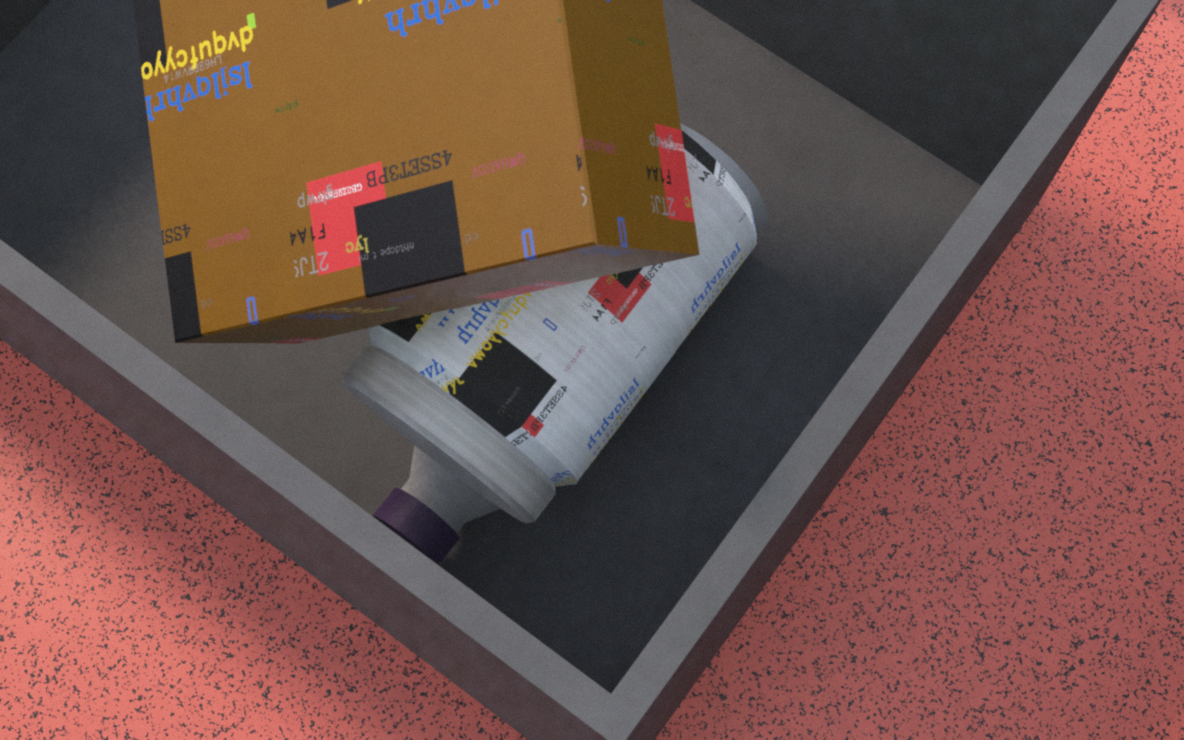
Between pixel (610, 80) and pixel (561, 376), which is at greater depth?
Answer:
pixel (561, 376)
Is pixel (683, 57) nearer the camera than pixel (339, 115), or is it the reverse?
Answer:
pixel (339, 115)
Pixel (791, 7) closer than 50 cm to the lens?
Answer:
no
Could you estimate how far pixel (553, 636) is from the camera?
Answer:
approximately 62.2 cm
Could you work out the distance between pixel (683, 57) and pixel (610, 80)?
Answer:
approximately 27.8 cm
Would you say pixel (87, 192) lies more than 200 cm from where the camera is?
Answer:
no
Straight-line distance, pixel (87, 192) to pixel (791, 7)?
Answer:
approximately 29.7 cm
